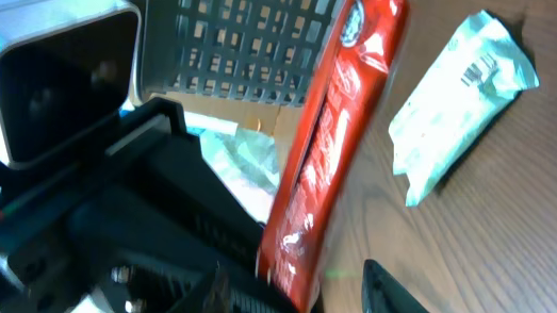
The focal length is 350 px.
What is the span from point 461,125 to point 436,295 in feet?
0.400

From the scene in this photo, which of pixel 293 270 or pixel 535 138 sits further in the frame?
pixel 535 138

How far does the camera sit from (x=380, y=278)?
0.077 metres

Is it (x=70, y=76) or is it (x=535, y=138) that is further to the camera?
(x=535, y=138)

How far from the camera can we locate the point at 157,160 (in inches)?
5.17

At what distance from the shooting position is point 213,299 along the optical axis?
75 mm

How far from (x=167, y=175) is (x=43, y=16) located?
0.064m

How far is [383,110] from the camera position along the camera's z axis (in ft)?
1.231

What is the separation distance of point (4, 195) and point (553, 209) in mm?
238

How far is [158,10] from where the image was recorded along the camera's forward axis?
1.302 feet

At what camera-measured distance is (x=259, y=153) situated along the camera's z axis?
1043mm

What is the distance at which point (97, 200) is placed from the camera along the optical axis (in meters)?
0.113

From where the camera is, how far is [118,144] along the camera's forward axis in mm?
140

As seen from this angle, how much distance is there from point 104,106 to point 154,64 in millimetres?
349

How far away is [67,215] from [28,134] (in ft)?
0.089

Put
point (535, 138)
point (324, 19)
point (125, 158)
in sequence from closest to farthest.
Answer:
point (125, 158) → point (535, 138) → point (324, 19)

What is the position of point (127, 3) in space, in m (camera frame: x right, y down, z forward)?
(-0.041, -0.042, 0.096)

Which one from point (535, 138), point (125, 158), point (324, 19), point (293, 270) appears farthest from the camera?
point (324, 19)

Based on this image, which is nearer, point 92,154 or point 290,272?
point 290,272

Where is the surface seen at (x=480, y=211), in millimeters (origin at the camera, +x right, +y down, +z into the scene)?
(131, 35, 218)

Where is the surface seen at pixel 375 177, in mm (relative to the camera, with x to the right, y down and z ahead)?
(103, 22, 362)

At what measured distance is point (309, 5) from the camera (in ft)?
1.388

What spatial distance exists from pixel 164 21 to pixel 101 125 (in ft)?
1.038
